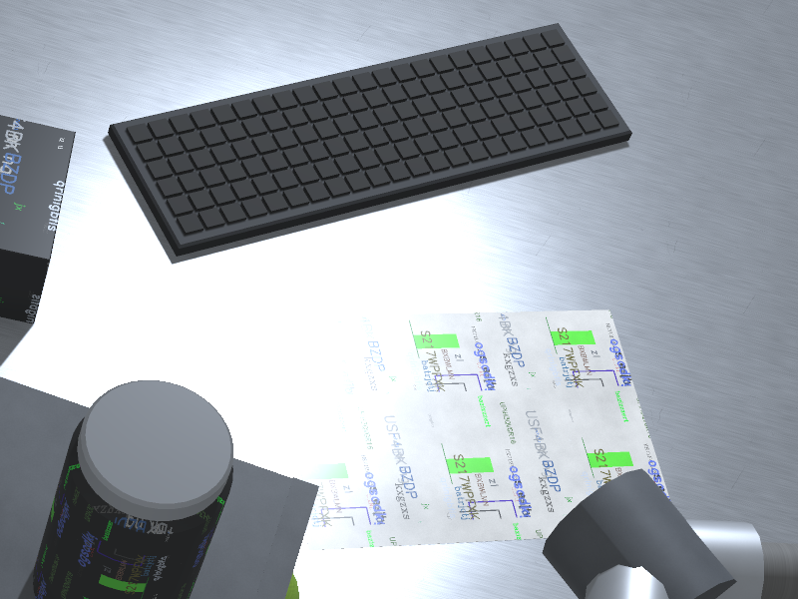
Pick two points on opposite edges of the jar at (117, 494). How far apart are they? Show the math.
True size: about 8.3 cm
Edge pixels: (60, 478), (217, 523)
Size in the image = sqrt((217 - 60)^2 + (523 - 478)^2) = 163 px
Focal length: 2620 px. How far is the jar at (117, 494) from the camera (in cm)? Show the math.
Distance from the camera = focal length * true size / size in the image = 2620 * 8.3 / 163 = 133.4 cm
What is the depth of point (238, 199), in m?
2.071
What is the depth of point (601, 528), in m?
1.610
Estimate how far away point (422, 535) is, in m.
1.940
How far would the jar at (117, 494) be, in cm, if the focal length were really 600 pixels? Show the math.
Distance from the camera = focal length * true size / size in the image = 600 * 8.3 / 163 = 30.6 cm
